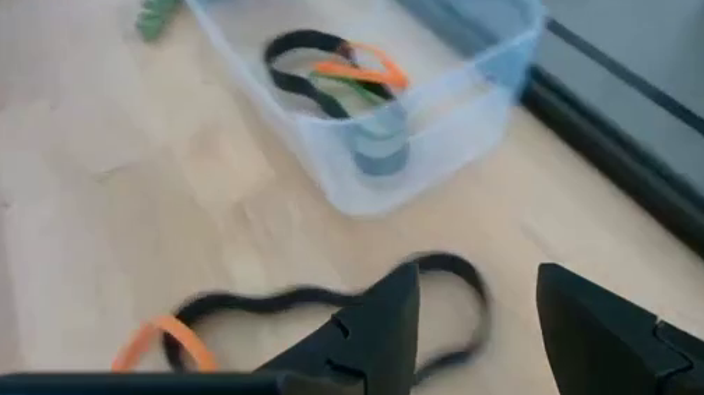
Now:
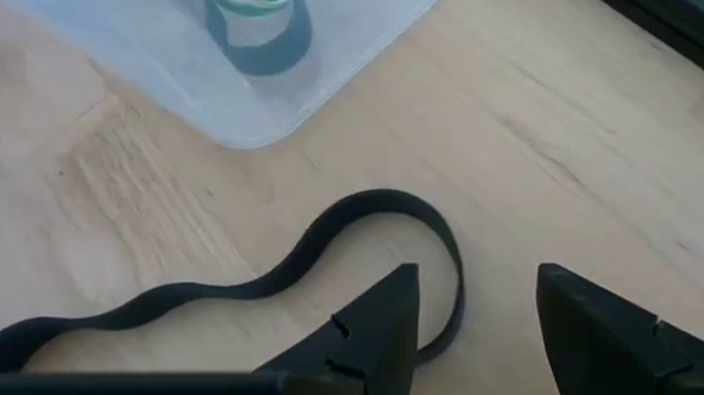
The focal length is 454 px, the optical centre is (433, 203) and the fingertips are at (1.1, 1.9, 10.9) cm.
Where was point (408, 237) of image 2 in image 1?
[453, 288]
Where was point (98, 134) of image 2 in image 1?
[260, 192]
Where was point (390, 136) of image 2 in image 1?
[449, 225]
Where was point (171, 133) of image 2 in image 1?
[308, 199]
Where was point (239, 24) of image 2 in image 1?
[364, 143]
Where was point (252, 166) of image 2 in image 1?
[357, 228]
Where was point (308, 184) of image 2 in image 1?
[392, 243]
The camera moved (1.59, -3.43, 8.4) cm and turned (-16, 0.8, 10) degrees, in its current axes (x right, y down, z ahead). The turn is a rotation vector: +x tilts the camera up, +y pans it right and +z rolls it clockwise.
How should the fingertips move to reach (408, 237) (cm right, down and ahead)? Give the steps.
In image 1: (453, 288)
Lens distortion: small
Corrected for the turn = (453, 288) rotated by (16, -0.8, -10) degrees = (450, 157)
Disparity in y = 157 - 237 = -80 px
Pixels from centre = 157 - 203 = -46 px
Depth = (focal length * move down - pixels from centre * move ahead) / disparity = (454 * (-3.43) - (-46) * 8.4) / (-80) = (-1557.22 - (-386.4)) / (-80) = -1170.82 / (-80) = 14.6 cm
Right of the camera = (x - centre x) * depth / focal length = (408 - 433) * 14.6 / 454 = -0.8 cm
Down from the camera = (y - centre y) * depth / focal length = (237 - 203) * 14.6 / 454 = 1.1 cm
From the fingertips = (right, down, depth) - fingertips = (-0.8, 1.1, 14.6) - (1.1, 1.9, 10.9) = (-1.9, -0.8, 3.7) cm
Between the fingers? no
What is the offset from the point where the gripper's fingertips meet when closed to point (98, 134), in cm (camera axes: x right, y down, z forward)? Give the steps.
In image 1: (260, 192)
Lens distortion: small
Corrected for the turn = (260, 192) rotated by (16, -0.8, -10) degrees = (235, 94)
Disparity in x = 235 - 98 = 137 px
Pixels from centre = 235 - 433 = -198 px
Depth = (focal length * move right - pixels from centre * move ahead) / disparity = (454 * 1.59 - (-198) * 8.4) / 137 = (721.86 - (-1663.2)) / 137 = 2385.06 / 137 = 17.4 cm
Right of the camera ~ -13.0 cm
Down from the camera ~ -2.7 cm
From the fingertips = (right, down, depth) - fingertips = (-13.0, -2.7, 17.4) - (1.1, 1.9, 10.9) = (-14.1, -4.6, 6.5) cm
Between the fingers? no
